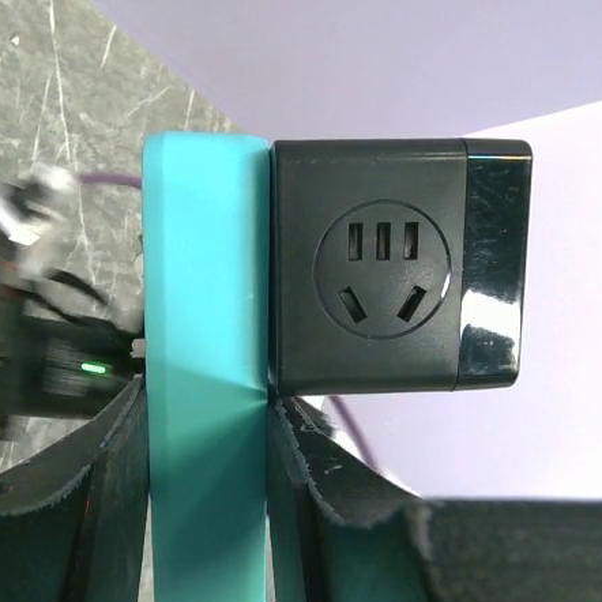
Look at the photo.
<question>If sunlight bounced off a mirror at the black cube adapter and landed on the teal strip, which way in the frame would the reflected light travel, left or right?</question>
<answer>left</answer>
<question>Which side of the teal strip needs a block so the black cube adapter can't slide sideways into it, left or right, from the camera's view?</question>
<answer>right</answer>
